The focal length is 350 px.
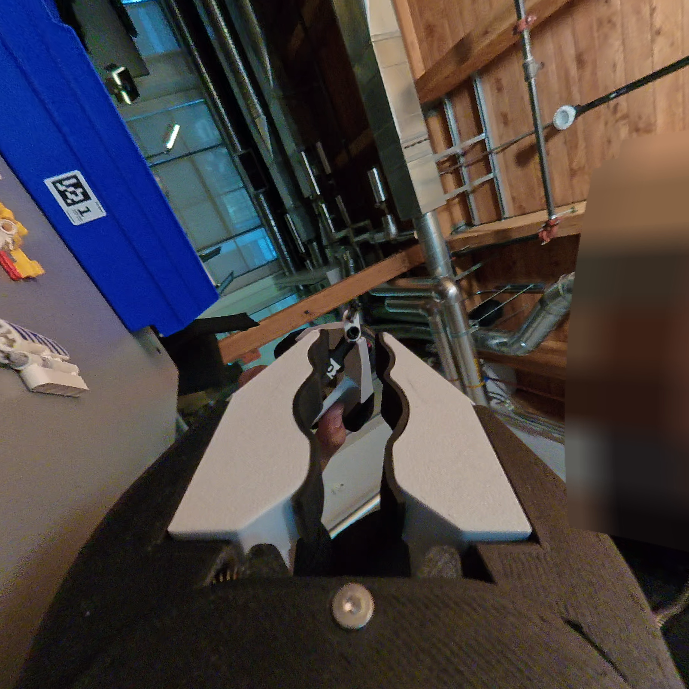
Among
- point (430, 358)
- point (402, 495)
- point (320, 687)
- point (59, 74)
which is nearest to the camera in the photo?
point (320, 687)

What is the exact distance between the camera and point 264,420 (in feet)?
0.29

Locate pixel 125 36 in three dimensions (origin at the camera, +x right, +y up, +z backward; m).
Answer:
(-2.703, 3.792, -4.788)

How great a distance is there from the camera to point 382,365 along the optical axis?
0.413ft

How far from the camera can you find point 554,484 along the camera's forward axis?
2.71 inches

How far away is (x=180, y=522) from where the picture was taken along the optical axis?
0.06 m

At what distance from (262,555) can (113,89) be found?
4.28m

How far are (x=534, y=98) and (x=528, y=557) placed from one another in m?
2.59

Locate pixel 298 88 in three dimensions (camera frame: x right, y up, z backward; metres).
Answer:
(-0.523, 3.099, -4.561)

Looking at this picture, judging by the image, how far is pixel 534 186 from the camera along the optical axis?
2.80 m

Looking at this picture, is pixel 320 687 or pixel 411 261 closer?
pixel 320 687

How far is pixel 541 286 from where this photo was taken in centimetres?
303.2

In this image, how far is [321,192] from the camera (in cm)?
479.2

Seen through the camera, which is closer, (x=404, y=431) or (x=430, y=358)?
(x=404, y=431)

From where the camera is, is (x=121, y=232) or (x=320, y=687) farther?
(x=121, y=232)

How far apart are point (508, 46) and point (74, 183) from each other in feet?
10.27

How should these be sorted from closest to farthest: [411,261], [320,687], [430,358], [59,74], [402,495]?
1. [320,687]
2. [402,495]
3. [59,74]
4. [411,261]
5. [430,358]

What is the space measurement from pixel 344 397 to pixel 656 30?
286.6cm

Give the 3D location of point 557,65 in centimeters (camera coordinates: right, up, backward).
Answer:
(139.0, 177.6, -232.1)

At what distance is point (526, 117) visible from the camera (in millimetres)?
2641

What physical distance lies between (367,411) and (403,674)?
7.96 inches

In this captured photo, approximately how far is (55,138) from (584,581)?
18.14 inches

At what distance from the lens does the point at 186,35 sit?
5156 mm
